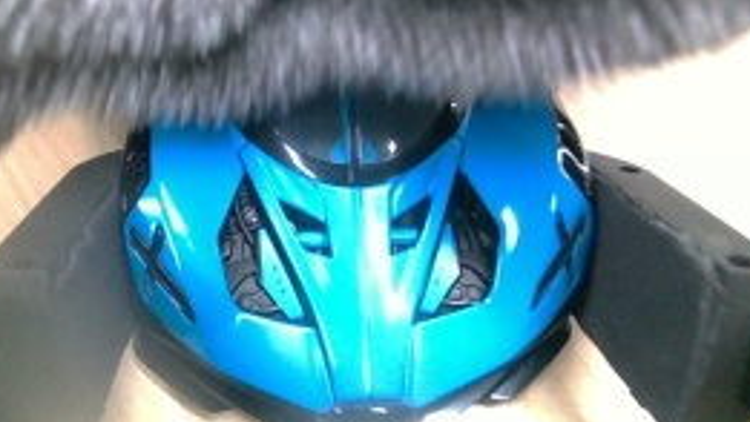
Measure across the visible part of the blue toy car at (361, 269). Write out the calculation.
Physical size ≈ 5.6 cm
Edges: (130, 269), (584, 269)
Apparent size = 584 - 130 = 454 px
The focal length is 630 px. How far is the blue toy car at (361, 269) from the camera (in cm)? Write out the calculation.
Distance from the camera = focal length * physical size / apparent size = 630 * 5.6 / 454 = 7.8 cm
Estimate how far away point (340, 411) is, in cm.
6.9
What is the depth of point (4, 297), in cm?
6.3
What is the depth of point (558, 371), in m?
0.098
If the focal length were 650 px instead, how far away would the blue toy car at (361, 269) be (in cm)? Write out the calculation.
Distance from the camera = focal length * physical size / apparent size = 650 * 5.6 / 454 = 8.0 cm
